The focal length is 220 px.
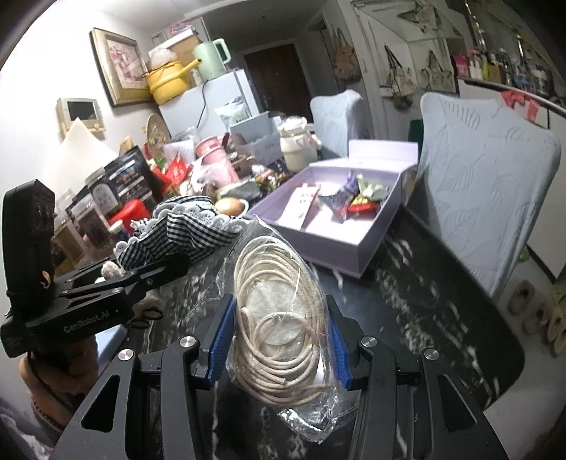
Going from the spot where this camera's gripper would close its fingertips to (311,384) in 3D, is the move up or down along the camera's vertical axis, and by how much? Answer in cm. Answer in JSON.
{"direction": "down", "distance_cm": 3.5}

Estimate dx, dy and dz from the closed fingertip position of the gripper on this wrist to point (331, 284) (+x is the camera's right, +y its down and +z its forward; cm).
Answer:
(7.1, 2.2, 15.9)

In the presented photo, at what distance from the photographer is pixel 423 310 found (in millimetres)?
210

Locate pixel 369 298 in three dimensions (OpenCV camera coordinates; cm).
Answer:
(11.4, 7.2, 25.1)

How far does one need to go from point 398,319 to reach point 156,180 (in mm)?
614

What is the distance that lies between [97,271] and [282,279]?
0.171 meters

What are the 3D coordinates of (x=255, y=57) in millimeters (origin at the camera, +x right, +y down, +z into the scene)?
(-403, -3183, 2743)

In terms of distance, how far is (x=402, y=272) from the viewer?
26.2 cm

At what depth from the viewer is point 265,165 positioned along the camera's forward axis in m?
0.762

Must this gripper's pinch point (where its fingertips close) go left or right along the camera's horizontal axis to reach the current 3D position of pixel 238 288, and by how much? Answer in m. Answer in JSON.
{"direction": "left", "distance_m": 0.024}

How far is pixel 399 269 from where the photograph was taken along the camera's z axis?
26.6 centimetres

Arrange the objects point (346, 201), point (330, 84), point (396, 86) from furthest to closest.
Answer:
point (330, 84)
point (396, 86)
point (346, 201)

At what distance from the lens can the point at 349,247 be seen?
0.259 metres

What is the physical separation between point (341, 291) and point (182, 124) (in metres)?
1.174

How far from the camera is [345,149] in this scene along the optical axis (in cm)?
63.9

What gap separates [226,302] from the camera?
108 millimetres

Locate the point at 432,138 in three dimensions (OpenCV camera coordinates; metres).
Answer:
(0.433, -0.291, 0.450)

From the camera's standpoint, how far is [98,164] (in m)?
0.506

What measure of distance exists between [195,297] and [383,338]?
295mm

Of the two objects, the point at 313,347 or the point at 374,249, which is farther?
the point at 374,249

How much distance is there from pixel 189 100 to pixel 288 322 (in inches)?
48.50

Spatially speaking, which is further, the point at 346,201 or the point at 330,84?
the point at 330,84

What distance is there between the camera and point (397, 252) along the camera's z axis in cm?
29.0

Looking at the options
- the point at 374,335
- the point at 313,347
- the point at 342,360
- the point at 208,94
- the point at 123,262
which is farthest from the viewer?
the point at 208,94

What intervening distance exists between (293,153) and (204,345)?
0.578 meters

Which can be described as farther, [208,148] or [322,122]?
[322,122]

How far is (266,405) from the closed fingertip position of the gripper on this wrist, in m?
0.147
